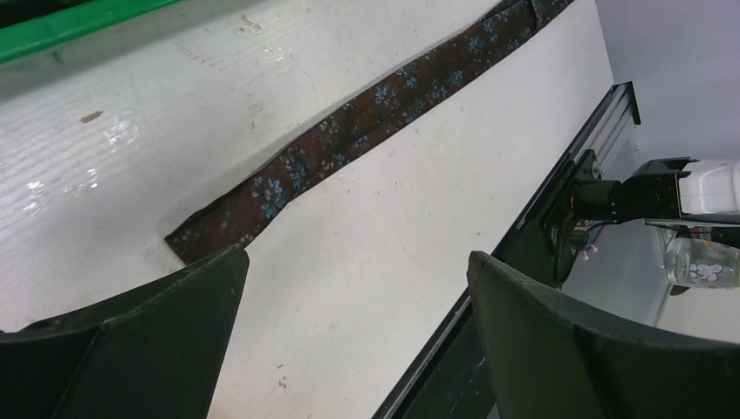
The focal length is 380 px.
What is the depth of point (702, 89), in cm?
64.2
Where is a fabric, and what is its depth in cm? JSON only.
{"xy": [227, 224], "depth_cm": 25.3}
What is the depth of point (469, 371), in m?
0.461
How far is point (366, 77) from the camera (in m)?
0.350
